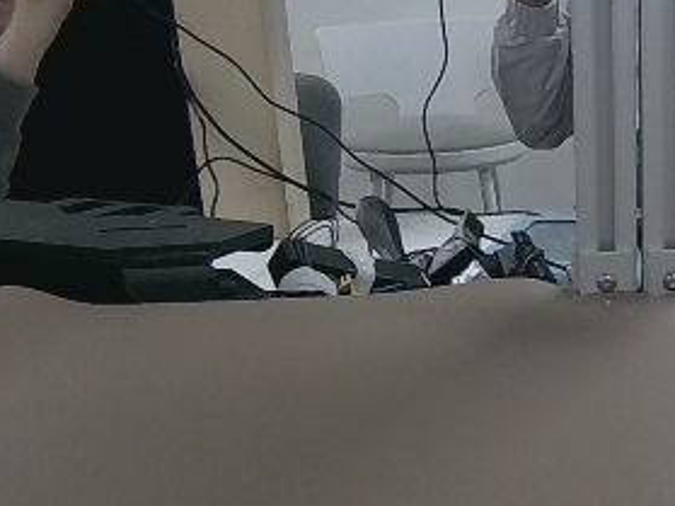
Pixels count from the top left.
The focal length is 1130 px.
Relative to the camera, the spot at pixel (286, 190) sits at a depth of 1263mm.
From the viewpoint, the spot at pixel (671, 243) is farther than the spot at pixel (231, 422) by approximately 91mm.
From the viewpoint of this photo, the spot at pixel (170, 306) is 635mm away.
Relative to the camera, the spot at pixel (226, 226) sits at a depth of 740mm.
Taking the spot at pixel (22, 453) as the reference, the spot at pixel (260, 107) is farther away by 787mm.
